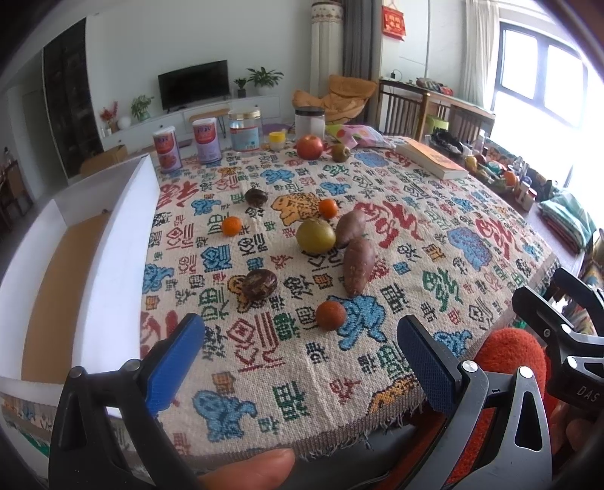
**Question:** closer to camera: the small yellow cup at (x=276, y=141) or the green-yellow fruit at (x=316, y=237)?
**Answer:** The green-yellow fruit.

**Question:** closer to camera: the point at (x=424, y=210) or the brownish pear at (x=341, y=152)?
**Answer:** The point at (x=424, y=210).

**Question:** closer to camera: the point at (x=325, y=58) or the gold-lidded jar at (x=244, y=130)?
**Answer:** The gold-lidded jar at (x=244, y=130).

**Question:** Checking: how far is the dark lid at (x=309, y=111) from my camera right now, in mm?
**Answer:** 556 millimetres.

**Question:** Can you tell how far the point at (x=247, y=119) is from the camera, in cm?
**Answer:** 52.6 centimetres.

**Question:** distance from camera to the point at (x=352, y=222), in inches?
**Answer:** 12.9 inches.

